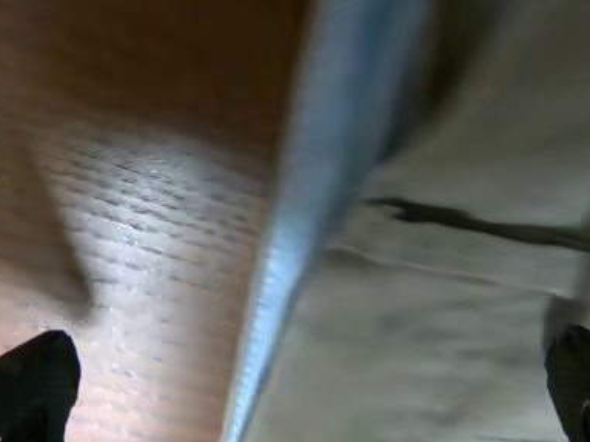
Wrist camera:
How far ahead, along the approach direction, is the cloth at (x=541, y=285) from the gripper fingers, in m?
About 0.017 metres along the axis.

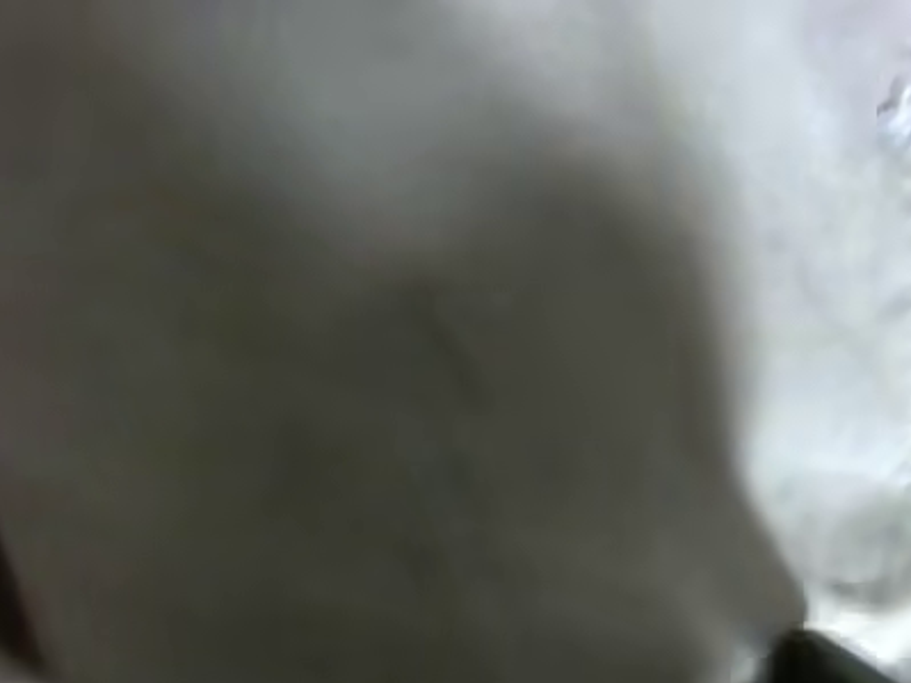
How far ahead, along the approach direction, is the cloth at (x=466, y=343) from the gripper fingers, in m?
About 0.035 metres along the axis.

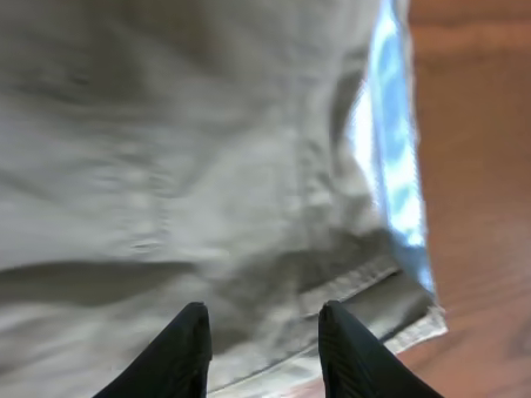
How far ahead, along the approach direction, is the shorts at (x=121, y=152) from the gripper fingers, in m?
About 0.091 metres along the axis.

